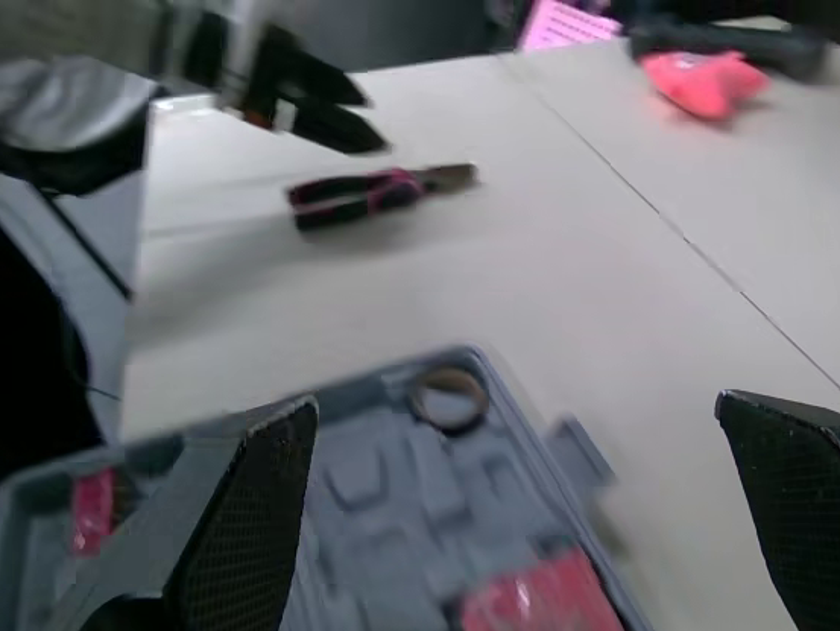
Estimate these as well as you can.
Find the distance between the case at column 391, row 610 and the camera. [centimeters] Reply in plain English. The z-distance from the camera to the case at column 391, row 610 is 24.5 cm.
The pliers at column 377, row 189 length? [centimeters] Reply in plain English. The span of the pliers at column 377, row 189 along its longest direction is 15.3 cm.
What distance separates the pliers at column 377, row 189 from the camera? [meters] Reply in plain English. From the viewpoint of this photo, the pliers at column 377, row 189 is 0.465 m away.
